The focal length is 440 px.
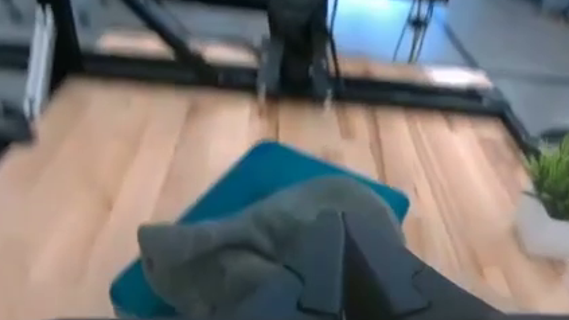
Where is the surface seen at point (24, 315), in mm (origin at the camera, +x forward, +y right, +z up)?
(389, -227, -136)

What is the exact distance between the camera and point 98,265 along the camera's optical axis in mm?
437

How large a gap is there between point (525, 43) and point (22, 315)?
395.5 cm

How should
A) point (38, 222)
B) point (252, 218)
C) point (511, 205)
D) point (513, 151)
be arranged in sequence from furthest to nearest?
point (513, 151) → point (511, 205) → point (38, 222) → point (252, 218)

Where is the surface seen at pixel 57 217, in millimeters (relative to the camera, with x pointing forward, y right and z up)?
(481, -246, -62)

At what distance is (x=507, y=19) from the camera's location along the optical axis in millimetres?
3933

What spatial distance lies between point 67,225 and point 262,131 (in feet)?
0.941

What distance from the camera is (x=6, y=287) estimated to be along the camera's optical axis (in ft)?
1.344

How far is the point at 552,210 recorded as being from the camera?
1.505 feet

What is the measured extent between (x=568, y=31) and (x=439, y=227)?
14.115ft

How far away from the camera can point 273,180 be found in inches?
19.13

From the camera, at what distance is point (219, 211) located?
44.8cm

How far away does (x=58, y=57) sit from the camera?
67.9 cm

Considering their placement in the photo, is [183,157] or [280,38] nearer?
[183,157]

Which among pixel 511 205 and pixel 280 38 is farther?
pixel 280 38

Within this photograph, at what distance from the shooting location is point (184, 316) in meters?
0.344

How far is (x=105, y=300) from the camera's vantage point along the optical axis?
408 mm

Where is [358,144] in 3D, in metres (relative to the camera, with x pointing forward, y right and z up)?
(0.647, 0.111, 0.023)

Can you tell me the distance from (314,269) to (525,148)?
0.702m

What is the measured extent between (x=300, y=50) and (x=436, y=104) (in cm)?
25.7

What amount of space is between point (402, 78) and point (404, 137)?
0.580ft

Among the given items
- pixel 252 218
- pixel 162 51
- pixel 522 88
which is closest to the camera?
pixel 252 218

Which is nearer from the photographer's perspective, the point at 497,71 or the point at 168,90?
the point at 168,90
